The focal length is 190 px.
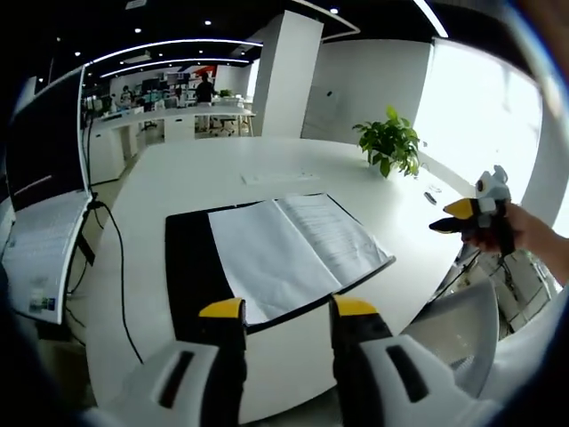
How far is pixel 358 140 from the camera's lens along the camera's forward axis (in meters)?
2.756

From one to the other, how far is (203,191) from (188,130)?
1.993m

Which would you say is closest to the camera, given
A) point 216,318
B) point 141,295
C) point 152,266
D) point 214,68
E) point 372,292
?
point 216,318

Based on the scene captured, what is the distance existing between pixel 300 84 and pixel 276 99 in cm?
50.3

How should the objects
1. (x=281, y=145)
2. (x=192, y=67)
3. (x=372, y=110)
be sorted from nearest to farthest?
(x=281, y=145), (x=372, y=110), (x=192, y=67)

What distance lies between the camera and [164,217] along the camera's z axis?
0.396 m

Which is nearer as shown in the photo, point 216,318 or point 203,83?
point 216,318

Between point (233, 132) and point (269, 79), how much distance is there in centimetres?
204.5

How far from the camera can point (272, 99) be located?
2.496m

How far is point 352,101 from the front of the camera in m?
2.643

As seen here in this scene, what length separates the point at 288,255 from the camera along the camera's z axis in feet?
1.201

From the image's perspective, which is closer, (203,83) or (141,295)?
(141,295)

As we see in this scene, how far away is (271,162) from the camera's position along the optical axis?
78.3 centimetres

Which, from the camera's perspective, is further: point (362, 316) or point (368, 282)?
point (368, 282)

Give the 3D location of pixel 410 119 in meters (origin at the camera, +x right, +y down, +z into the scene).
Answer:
(1.687, -1.291, 1.923)

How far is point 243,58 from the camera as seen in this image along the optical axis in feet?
16.528

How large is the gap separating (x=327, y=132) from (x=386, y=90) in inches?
56.65

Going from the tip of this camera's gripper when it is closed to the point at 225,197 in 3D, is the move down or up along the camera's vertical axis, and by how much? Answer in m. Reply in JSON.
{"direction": "up", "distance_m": 0.103}

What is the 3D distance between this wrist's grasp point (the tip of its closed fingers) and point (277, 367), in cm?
17.6

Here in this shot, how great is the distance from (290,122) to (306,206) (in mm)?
2850

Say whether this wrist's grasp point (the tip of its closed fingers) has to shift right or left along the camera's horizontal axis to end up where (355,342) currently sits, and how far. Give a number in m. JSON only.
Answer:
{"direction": "right", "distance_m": 0.026}

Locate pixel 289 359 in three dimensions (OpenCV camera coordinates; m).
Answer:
(0.003, 0.209, 0.208)

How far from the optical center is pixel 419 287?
0.337m

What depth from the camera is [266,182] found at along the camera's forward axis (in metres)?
0.619

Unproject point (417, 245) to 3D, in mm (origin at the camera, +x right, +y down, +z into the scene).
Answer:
(401, 97, 471)

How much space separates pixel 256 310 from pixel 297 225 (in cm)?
22.9

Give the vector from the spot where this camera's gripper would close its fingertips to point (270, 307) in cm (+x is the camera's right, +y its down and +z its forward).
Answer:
(-3.0, 9.2, 15.8)
